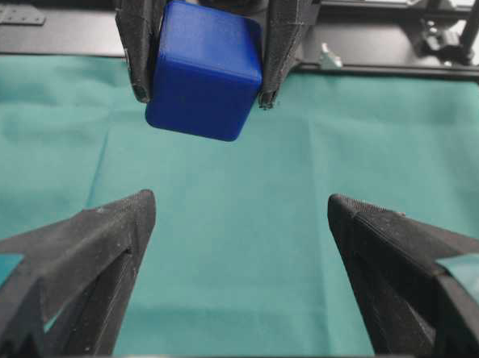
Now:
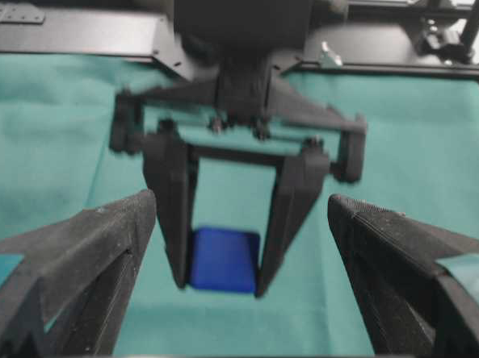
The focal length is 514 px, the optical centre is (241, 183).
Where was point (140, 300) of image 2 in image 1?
[140, 300]
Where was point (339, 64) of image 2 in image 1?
[339, 65]
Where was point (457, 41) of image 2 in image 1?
[457, 42]
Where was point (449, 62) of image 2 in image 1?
[449, 63]
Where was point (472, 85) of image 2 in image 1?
[471, 86]
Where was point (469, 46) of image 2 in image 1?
[469, 47]
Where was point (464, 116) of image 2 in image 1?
[463, 117]
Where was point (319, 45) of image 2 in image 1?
[319, 46]
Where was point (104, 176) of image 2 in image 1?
[104, 176]
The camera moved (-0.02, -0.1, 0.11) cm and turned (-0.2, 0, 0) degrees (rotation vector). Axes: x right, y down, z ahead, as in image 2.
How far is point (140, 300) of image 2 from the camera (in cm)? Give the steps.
Match in image 1: (140, 300)
Lens distortion: small
Corrected for the turn = (140, 300) rotated by (0.2, 0, 0) degrees = (140, 298)
Shift in y = 298 − 300 = -2 px, too small to triangulate
Depth by eye ≈ 46.1 cm
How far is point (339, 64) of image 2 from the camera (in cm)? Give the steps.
Match in image 1: (339, 65)
Lens distortion: small
Corrected for the turn = (339, 65) rotated by (0.2, 0, 0) degrees = (339, 63)
Shift in y = 63 − 64 = -1 px, too small to triangulate
Depth by eye ≈ 67.1 cm
